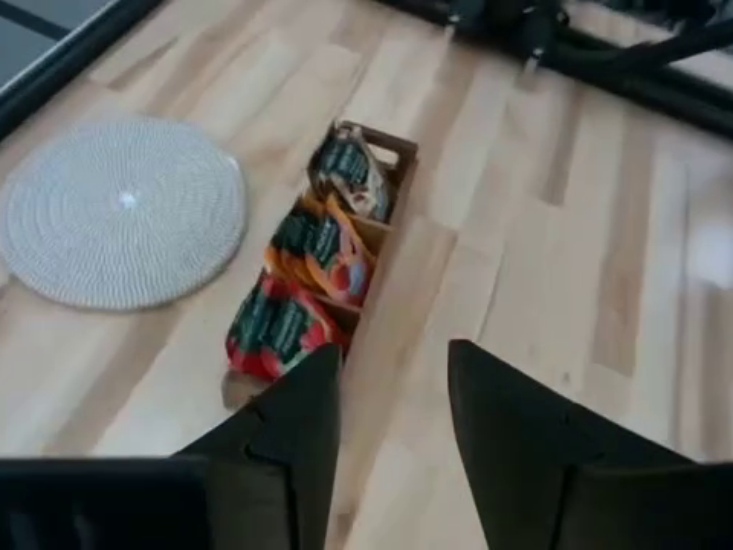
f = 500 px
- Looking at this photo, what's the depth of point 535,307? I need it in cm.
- 43.7 centimeters
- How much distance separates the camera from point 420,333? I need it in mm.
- 403 millimeters
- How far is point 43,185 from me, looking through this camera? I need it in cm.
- 39.6 centimeters
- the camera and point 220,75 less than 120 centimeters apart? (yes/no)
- yes
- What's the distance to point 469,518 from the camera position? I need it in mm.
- 338 millimeters
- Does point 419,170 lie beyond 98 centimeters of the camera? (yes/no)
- no
